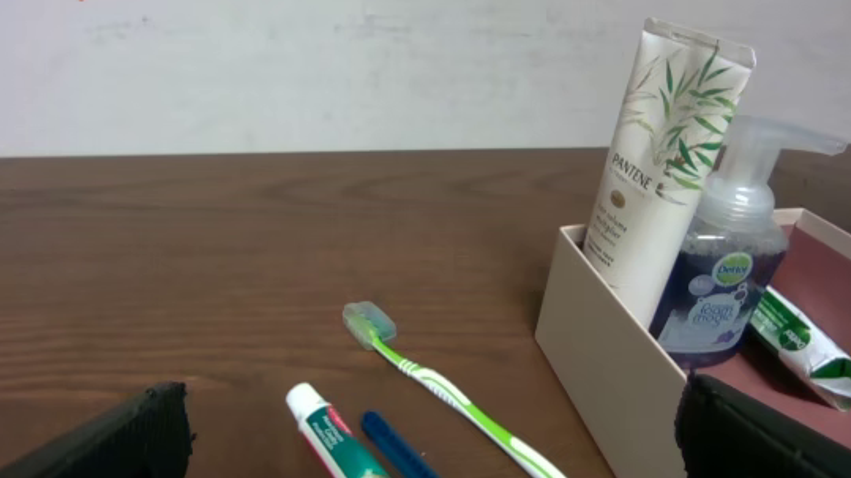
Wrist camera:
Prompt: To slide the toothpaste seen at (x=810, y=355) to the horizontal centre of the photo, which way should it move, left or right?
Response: left

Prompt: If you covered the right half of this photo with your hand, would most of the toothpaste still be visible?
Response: no

